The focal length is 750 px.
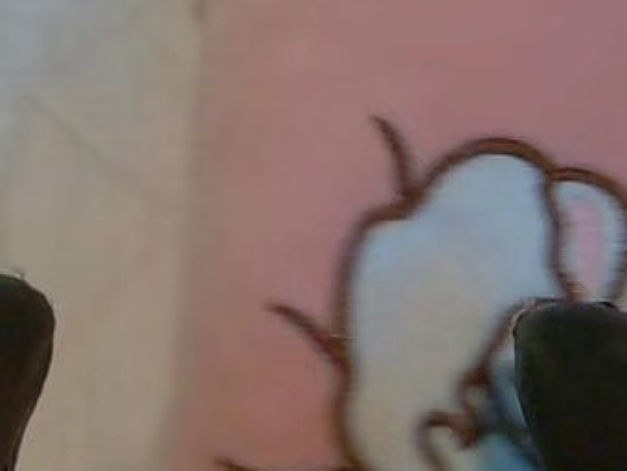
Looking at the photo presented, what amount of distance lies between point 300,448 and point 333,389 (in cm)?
1.2

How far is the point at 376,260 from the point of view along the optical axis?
0.140 meters

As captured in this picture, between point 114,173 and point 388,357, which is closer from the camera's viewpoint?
point 388,357

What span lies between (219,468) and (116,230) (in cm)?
14.4

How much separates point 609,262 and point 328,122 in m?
0.061

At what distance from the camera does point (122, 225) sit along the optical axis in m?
0.263

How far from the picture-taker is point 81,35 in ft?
1.024

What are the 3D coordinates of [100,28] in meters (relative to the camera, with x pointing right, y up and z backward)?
(-0.092, 0.089, -0.315)

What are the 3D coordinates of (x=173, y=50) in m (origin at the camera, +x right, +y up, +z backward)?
(-0.059, 0.077, -0.312)

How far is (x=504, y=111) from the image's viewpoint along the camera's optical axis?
0.146m

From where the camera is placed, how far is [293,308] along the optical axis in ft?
0.470

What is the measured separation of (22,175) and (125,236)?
49mm

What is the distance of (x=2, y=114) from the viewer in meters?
0.285

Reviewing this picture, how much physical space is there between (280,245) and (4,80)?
0.650 feet

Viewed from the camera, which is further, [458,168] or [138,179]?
[138,179]

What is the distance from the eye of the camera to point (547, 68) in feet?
0.486

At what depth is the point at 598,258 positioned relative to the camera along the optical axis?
0.131 metres

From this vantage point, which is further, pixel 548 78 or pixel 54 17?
pixel 54 17

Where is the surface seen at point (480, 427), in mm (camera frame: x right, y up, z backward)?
(27, -32, -125)

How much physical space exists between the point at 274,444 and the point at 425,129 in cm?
6.6

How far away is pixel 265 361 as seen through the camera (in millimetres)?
140
